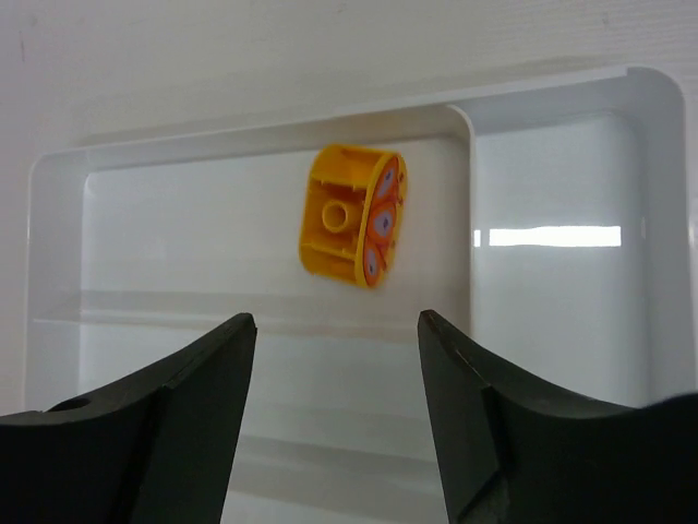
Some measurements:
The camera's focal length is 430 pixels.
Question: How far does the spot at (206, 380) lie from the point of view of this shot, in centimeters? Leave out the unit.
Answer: 10.0

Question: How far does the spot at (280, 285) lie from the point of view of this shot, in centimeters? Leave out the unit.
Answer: 24.1

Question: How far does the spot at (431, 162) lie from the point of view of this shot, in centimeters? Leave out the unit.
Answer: 21.6

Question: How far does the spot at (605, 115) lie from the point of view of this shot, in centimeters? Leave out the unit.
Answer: 18.7

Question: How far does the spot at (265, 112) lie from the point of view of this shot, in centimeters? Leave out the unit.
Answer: 25.1

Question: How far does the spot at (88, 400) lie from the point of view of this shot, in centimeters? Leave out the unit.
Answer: 7.7

